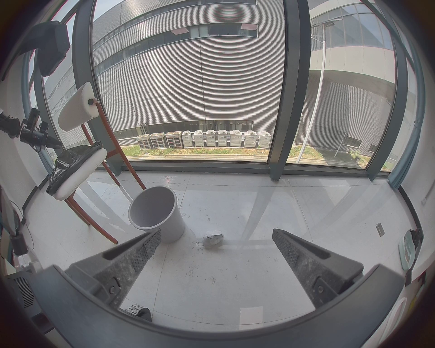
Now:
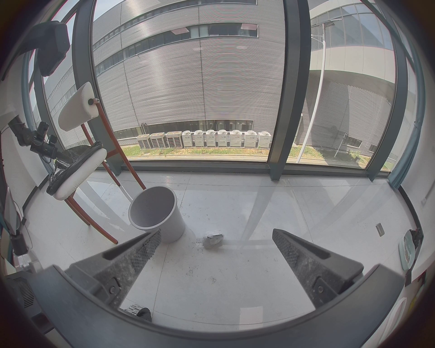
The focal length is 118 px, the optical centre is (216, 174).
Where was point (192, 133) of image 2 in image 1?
[192, 133]
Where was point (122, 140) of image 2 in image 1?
[122, 140]
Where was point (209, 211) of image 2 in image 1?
[209, 211]
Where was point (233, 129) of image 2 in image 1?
[233, 129]
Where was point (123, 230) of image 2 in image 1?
[123, 230]
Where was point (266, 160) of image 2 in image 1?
[265, 160]
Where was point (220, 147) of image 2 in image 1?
[220, 147]
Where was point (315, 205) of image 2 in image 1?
[315, 205]
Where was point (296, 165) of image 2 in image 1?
[296, 165]
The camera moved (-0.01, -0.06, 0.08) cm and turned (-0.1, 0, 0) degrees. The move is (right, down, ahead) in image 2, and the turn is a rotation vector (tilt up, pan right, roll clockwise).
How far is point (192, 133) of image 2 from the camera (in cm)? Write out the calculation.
Same point in image 1: (192, 133)
Lens distortion: small
Without the rotation = (192, 133) rotated by (0.1, 0, 0) degrees = (192, 133)
Disparity in x = 192 − 192 = 0 px, too small to triangulate
Depth by eye ≈ 85.9 cm
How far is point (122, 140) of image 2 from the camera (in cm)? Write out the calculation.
Same point in image 1: (122, 140)
Lens distortion: too large to triangulate
Depth by eye ≈ 92.3 cm
